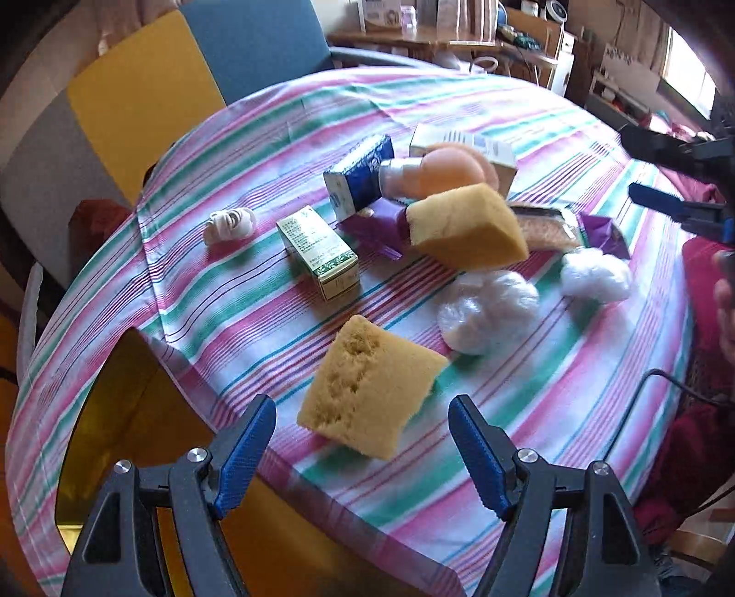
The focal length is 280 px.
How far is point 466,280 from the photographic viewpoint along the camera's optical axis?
0.177 m

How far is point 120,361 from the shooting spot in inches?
6.24

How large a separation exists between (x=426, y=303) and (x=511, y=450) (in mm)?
142

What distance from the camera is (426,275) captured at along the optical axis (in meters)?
0.215

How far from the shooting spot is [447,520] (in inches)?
5.43

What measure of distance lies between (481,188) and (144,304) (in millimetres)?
321

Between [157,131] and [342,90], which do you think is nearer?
[342,90]

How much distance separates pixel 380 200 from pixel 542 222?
5.89 inches

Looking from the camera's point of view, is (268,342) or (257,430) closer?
(257,430)

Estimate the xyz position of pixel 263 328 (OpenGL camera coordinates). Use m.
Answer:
(-0.073, -0.006, -0.204)

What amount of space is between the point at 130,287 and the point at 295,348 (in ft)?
0.743

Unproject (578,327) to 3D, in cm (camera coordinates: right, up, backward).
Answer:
(18.0, -0.6, -18.4)

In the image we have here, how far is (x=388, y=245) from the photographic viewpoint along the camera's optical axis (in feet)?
0.682

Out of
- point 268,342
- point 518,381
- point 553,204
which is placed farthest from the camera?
point 553,204

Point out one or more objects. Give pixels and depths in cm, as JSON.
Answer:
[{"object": "striped cloth", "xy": [528, 413], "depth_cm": 16.2}, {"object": "gold tin", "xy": [133, 413], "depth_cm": 18.2}]

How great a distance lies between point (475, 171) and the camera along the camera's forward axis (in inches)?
7.78

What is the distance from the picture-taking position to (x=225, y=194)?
27.8 centimetres

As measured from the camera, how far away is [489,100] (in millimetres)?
365
